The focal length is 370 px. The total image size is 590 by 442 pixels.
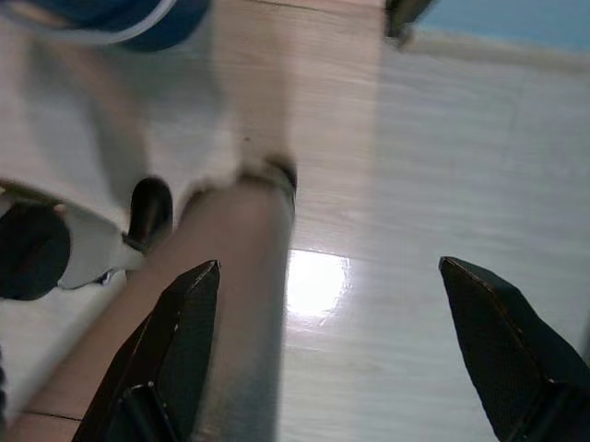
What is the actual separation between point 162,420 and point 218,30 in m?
0.560

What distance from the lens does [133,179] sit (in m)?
0.568

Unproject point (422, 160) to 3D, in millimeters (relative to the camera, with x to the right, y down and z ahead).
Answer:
(193, -83, 566)

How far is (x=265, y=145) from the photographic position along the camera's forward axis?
1.839ft

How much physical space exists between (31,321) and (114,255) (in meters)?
0.292

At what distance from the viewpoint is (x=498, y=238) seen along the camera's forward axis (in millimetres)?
587

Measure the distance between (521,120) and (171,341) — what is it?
0.629 meters

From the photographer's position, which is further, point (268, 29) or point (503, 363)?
point (268, 29)

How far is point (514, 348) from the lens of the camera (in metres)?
0.076

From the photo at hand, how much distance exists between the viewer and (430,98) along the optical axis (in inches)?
21.72

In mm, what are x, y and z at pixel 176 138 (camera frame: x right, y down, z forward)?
(-177, -114, 556)

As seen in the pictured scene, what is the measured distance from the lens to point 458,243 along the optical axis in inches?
23.18

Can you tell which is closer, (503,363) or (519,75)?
(503,363)

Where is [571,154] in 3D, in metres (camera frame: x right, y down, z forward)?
(0.424, -0.093, 0.572)

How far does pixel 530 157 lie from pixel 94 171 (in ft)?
2.181

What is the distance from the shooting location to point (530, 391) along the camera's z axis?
7.0 centimetres

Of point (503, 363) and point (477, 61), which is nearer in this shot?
point (503, 363)

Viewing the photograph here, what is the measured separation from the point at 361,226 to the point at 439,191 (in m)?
0.130

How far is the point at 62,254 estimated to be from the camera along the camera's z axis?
335 mm

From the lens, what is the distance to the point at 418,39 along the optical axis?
532 millimetres

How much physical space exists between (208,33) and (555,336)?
566mm
